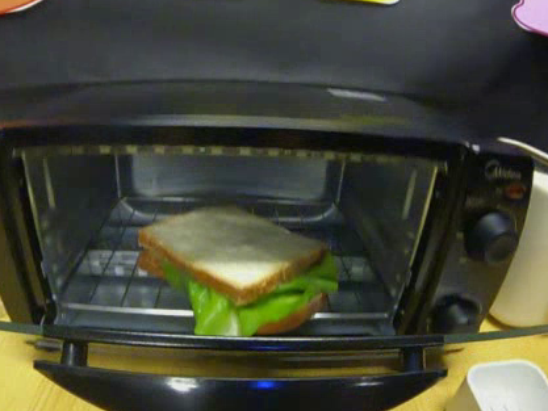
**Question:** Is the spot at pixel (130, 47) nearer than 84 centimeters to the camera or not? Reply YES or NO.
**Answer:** YES

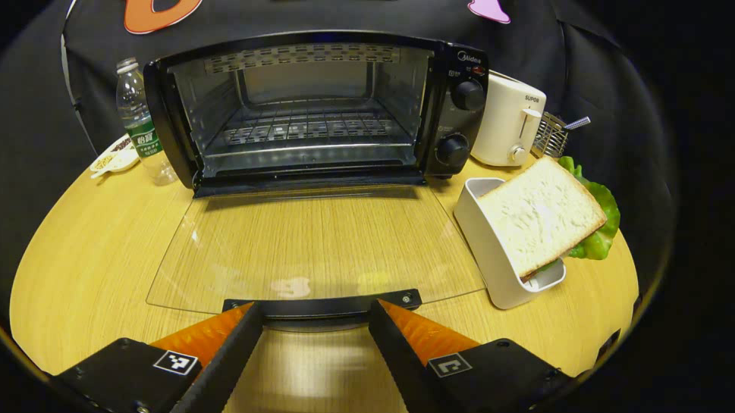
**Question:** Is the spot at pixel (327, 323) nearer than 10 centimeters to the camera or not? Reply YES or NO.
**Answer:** NO

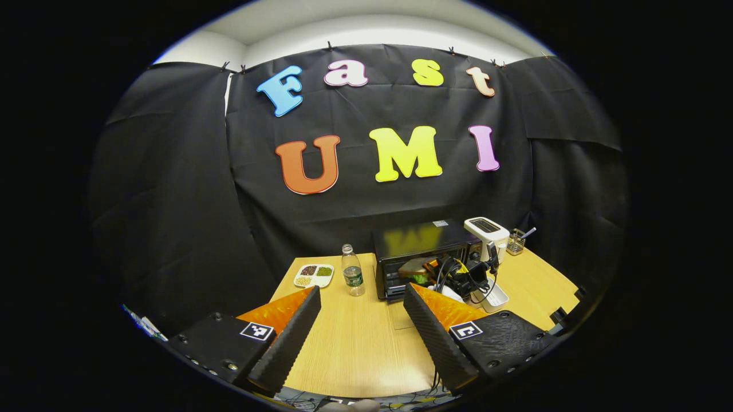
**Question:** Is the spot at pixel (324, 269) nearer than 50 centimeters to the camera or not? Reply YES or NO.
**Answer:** NO

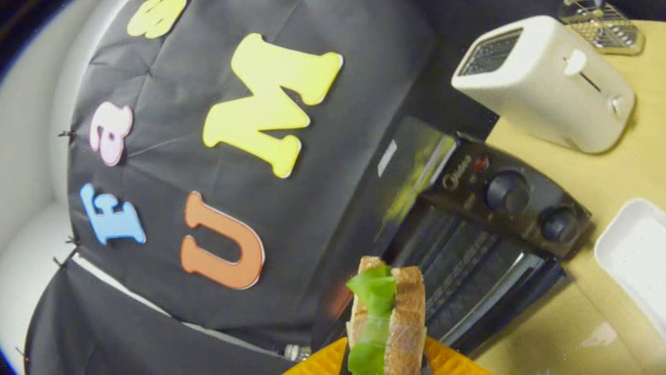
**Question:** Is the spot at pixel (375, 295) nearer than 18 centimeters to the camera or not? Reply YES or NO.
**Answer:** YES

